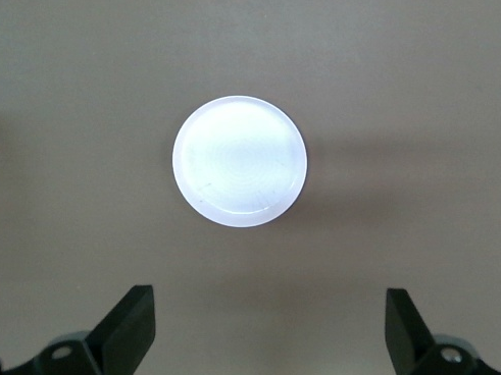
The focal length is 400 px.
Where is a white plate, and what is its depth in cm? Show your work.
Pixel: (239, 155)
Endpoints: (172, 161), (306, 161)
Size in pixels = 306 - 172 = 134 px
True size ~ 18.5 cm
Depth = focal length * true size / size in pixels = 400 * 18.5 / 134 = 55.2 cm
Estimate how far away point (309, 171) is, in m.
0.563
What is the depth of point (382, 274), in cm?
58.6
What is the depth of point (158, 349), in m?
0.608
